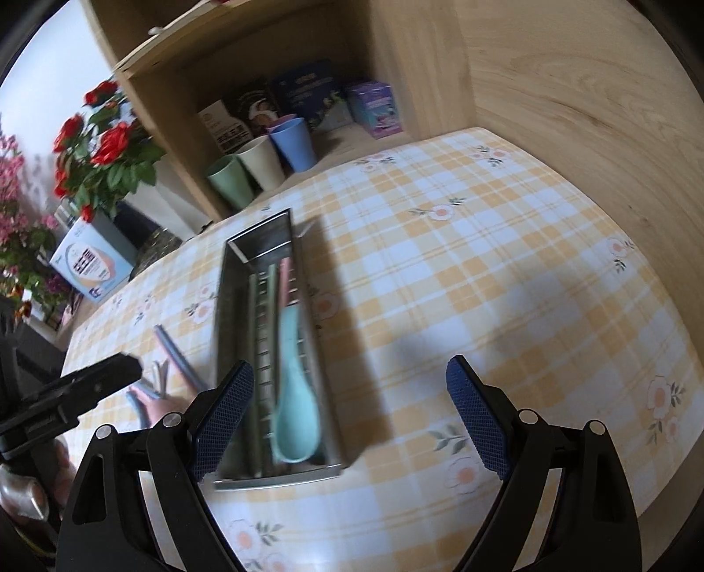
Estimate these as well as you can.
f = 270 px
pixel (470,488) depth from viewpoint (inches): 5.1
measured depth of pixel (224,189) (inches): 18.0
closer: pixel (403,219) or pixel (316,75): pixel (403,219)
depth excess of pixel (256,76) over pixel (474,363) (inches): 13.3
pixel (416,412) z-depth (inches): 6.9
Distance (pixel (403,219), pixel (224,189)) (inches): 14.1
